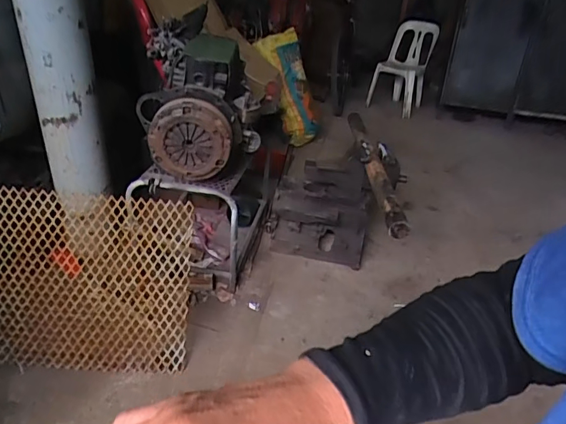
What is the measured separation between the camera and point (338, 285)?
6.960 feet

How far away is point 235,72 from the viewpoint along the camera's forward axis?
185.1 centimetres

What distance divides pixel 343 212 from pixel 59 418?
1410 millimetres

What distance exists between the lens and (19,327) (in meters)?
1.594

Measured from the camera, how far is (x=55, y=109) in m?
1.770

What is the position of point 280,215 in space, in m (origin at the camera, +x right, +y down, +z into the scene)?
(-0.013, 0.018, 2.220)

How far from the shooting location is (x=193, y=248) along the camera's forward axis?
6.999 feet

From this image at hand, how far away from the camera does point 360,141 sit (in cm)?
220.3

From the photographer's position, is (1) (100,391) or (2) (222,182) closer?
(1) (100,391)

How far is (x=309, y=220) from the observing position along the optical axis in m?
2.222

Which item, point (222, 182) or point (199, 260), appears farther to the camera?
point (199, 260)

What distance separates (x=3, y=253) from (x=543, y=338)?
67.30 inches

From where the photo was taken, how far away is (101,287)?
5.192 feet

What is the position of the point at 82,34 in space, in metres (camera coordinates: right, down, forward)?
(-0.744, -0.657, 1.717)

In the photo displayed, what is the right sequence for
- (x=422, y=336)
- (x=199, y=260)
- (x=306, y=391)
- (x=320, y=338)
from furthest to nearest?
(x=199, y=260), (x=320, y=338), (x=422, y=336), (x=306, y=391)

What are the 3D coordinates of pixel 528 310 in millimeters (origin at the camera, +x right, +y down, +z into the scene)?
(154, 62, 291)

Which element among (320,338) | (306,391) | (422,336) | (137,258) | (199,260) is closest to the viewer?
(306,391)

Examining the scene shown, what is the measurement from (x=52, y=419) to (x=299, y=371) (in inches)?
61.40

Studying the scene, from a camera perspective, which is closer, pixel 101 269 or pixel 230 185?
pixel 101 269

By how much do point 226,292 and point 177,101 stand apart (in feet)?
2.854

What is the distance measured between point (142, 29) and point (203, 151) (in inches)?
34.45

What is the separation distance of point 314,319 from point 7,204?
120.6 centimetres

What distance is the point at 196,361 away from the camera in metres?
1.722
